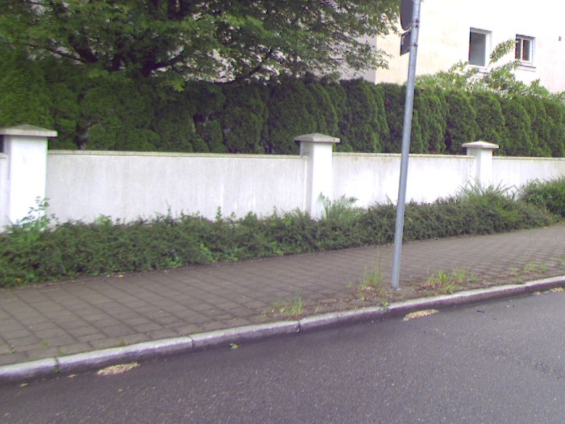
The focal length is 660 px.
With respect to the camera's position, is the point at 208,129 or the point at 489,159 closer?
the point at 208,129

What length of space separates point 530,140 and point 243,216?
276 inches

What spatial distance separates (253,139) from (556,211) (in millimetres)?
6491

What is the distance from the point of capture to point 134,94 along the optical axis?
8530mm

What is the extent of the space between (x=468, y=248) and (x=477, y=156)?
3669mm

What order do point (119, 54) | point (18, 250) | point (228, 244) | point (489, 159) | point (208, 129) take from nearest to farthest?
point (18, 250) < point (228, 244) < point (208, 129) < point (119, 54) < point (489, 159)

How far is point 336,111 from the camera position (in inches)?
403

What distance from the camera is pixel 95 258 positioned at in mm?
7210

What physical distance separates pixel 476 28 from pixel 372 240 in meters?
12.0

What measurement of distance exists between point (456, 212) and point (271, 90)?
11.4ft

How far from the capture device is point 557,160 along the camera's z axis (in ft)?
44.2

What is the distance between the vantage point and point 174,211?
28.1 feet

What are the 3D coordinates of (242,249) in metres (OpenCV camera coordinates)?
(-0.47, 0.43, 8.22)

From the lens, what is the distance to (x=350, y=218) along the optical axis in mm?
9322

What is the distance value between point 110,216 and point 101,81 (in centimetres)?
165

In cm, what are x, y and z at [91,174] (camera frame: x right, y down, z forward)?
(-216, -44, 797)

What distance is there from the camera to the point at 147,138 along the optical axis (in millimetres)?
8633

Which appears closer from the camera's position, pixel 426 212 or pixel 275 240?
pixel 275 240

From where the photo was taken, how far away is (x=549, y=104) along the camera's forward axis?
13.7 meters

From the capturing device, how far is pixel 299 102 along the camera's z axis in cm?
981

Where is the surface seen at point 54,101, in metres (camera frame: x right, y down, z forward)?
(-2.66, -1.27, 8.15)

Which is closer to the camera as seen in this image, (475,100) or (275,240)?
(275,240)

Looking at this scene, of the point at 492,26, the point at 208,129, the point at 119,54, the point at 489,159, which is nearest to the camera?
the point at 208,129
